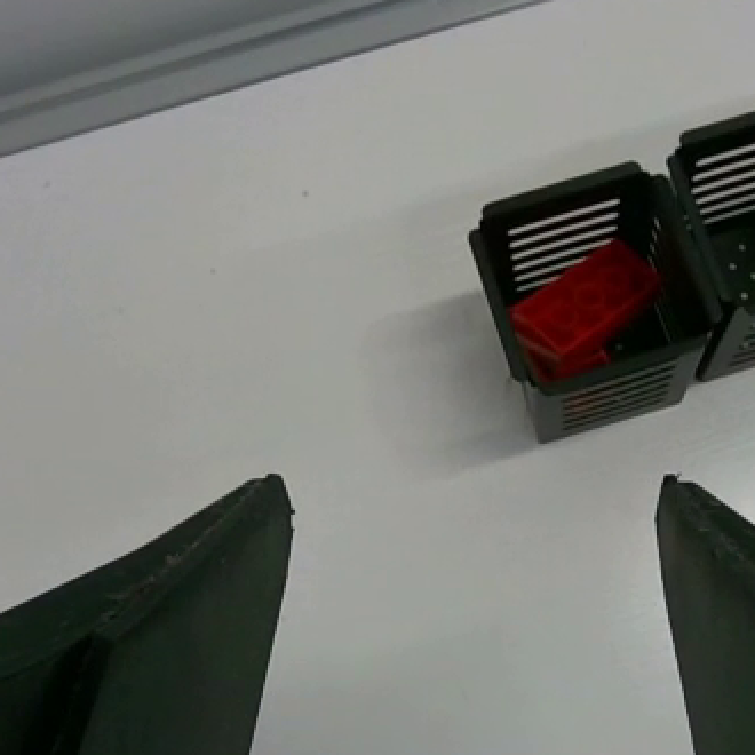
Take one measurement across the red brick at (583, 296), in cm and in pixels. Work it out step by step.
Real size ~ 3.7 cm
Edges: (565, 270), (610, 337)
Size in the image = sqrt((610 - 565)**2 + (337 - 270)**2) = 81 px
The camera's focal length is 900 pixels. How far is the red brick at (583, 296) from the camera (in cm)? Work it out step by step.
Depth = focal length * real size / size in the image = 900 * 3.7 / 81 = 41.1 cm
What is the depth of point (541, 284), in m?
0.449
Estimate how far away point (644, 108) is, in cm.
49.8
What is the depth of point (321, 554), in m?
0.440
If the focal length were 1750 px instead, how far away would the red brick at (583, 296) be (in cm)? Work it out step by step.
Depth = focal length * real size / size in the image = 1750 * 3.7 / 81 = 79.9 cm
